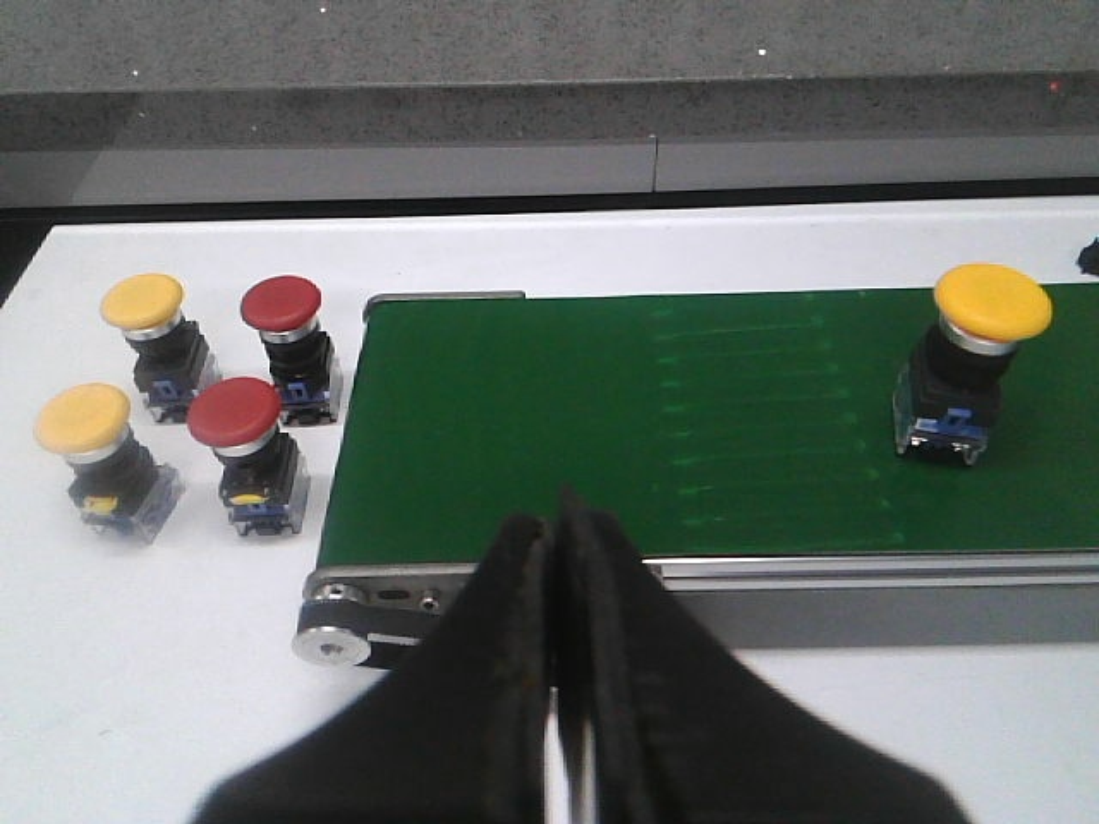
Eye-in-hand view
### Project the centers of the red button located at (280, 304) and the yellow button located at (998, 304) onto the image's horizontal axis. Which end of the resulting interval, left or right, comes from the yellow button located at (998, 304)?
Right.

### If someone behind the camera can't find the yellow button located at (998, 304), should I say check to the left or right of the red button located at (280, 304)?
Right.

